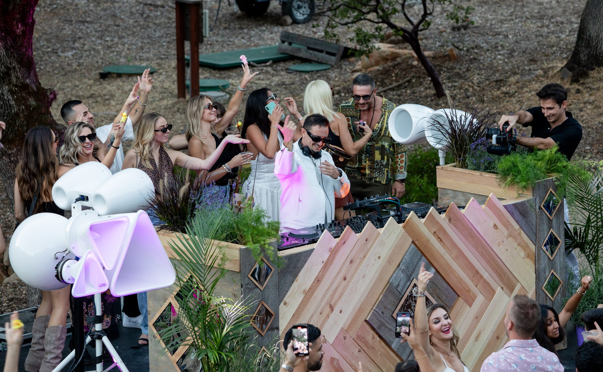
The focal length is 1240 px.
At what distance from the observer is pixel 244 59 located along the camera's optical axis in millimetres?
10586

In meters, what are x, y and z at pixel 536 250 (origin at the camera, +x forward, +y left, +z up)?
(9.62, -1.83, -0.50)

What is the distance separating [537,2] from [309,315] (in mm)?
24313

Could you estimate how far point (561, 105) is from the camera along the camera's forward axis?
31.9 ft

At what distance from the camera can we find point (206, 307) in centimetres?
652

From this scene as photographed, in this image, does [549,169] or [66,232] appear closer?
[66,232]

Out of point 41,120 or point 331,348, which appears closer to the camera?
point 331,348

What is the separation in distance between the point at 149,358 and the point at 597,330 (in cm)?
279

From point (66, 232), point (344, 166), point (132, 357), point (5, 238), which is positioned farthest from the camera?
point (5, 238)

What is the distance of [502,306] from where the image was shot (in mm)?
9125

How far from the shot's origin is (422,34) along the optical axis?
94.5 ft

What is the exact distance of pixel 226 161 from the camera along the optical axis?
404 inches

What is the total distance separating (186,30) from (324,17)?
45.5 feet

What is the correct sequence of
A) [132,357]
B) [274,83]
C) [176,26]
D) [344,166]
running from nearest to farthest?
[132,357] → [344,166] → [176,26] → [274,83]

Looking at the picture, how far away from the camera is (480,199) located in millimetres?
9781

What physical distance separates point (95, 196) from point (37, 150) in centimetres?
173

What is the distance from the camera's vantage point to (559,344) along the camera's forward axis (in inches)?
379

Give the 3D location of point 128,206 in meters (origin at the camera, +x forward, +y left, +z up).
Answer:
(6.57, 0.92, -0.11)

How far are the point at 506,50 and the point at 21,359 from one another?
16.9 metres

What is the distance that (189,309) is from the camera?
650cm

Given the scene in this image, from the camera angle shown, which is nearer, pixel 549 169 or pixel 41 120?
pixel 549 169

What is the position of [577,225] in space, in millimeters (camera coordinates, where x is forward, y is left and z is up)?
(10148, -2262, -321)

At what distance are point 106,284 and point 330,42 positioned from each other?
2000 centimetres
